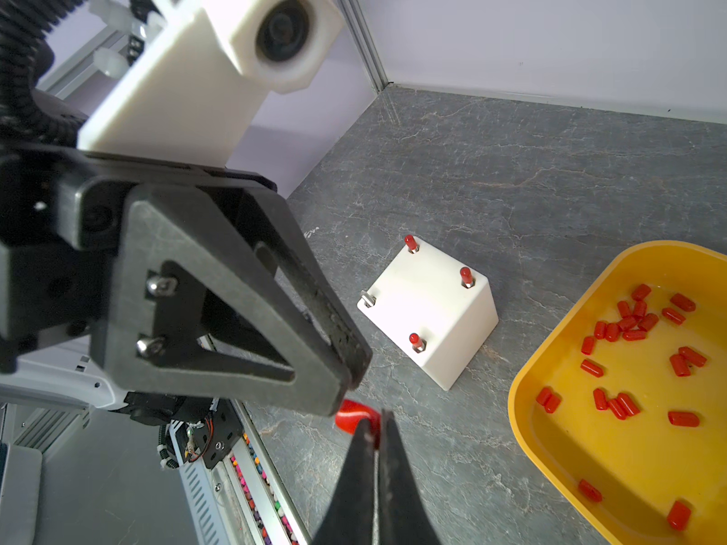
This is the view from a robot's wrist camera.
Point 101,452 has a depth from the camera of 0.60 m.
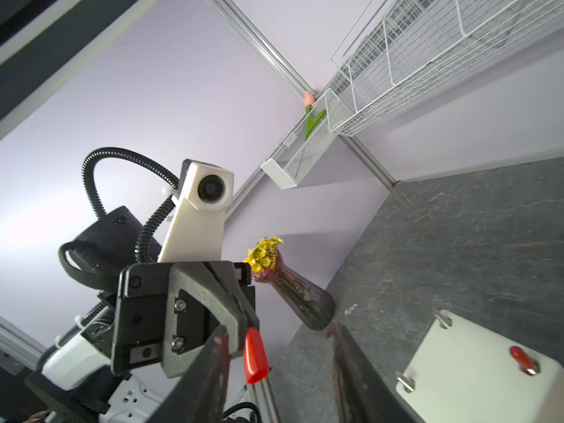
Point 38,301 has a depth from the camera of 0.61 m.
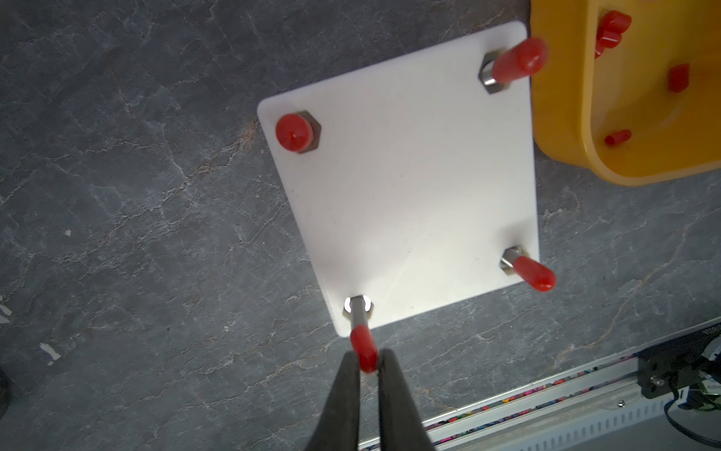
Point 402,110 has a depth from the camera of 0.10 m.
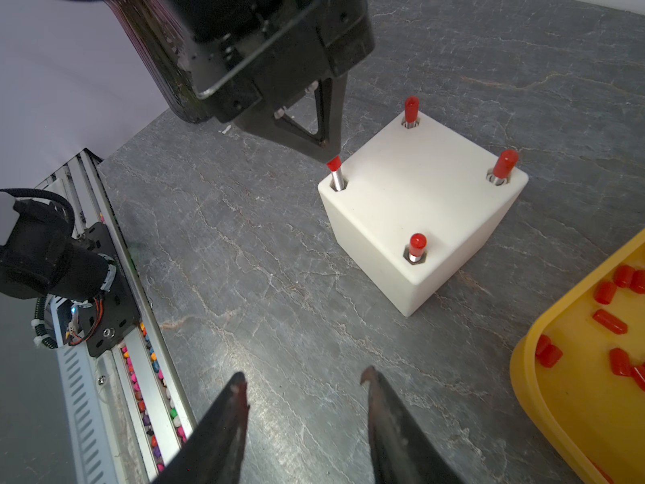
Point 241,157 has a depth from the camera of 0.41 m.
